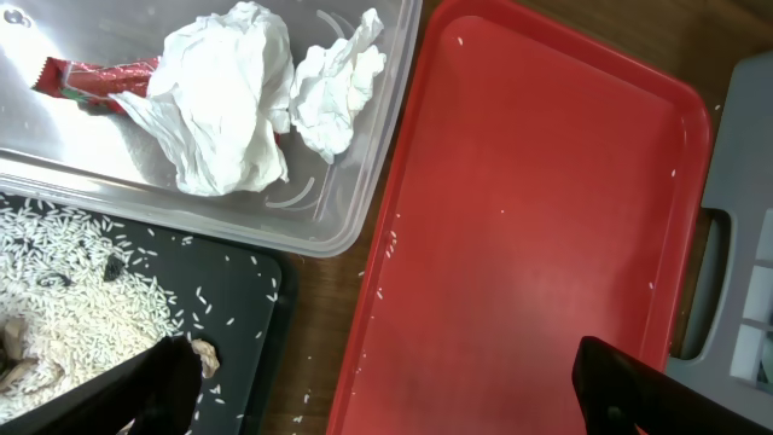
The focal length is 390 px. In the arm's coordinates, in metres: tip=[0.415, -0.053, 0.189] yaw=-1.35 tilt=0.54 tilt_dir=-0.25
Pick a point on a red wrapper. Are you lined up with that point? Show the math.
Red wrapper: at (91, 80)
Spot straight below the gripper: (313, 269)
Error right in the image ≈ -0.133 m
Error up in the image ≈ 0.115 m
Image right, in the arm's axes = (cos(yaw), sin(yaw)) = (cos(-1.35), sin(-1.35)) = (0.219, -0.976)
Image up, in the arm's axes = (-sin(yaw), cos(yaw)) = (0.976, 0.219)
Move = error right × image right + error up × image up = -0.133 × (0.219, -0.976) + 0.115 × (0.976, 0.219) = (0.083, 0.155) m
Target = tip + move = (0.415, -0.053) + (0.083, 0.155) = (0.498, 0.102) m
Length of the move = √(0.083² + 0.155²) = 0.176 m
Lined up (within 0.02 m)? 0.176 ≥ 0.02, so no
